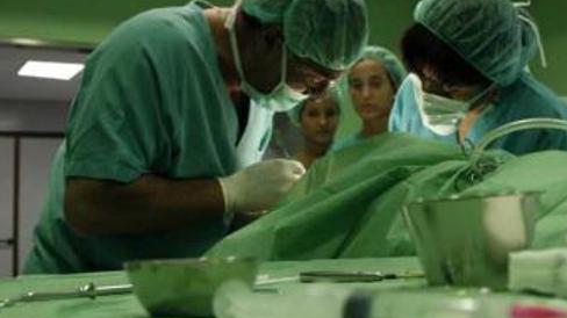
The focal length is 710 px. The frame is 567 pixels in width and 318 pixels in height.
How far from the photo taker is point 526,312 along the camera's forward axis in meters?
0.32

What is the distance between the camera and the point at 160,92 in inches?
53.5

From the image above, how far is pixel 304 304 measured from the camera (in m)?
0.40

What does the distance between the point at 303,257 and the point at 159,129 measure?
0.40m

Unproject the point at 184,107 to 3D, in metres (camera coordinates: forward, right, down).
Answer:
(1.41, -0.19, -0.10)

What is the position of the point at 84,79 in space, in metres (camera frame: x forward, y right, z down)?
(1.40, -0.37, -0.15)

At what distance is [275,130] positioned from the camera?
341 centimetres

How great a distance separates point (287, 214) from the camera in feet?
3.95

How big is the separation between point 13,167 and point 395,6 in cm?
378

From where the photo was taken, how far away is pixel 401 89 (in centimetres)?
246

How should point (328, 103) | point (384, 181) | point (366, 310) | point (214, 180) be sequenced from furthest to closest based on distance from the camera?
1. point (328, 103)
2. point (214, 180)
3. point (384, 181)
4. point (366, 310)

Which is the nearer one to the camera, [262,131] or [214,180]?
[214,180]

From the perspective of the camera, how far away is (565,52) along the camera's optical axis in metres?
3.62

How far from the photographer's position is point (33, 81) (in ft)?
18.2

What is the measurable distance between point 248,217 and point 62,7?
6.36 feet

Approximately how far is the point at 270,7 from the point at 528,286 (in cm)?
106

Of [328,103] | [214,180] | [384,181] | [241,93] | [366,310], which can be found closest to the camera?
[366,310]

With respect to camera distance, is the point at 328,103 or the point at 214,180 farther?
the point at 328,103

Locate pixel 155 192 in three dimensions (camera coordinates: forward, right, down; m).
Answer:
(1.31, -0.23, 0.06)

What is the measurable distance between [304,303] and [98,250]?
45.2 inches

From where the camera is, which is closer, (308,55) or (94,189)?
(94,189)

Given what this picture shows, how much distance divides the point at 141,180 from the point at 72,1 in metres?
2.10

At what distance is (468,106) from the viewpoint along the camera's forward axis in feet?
6.53
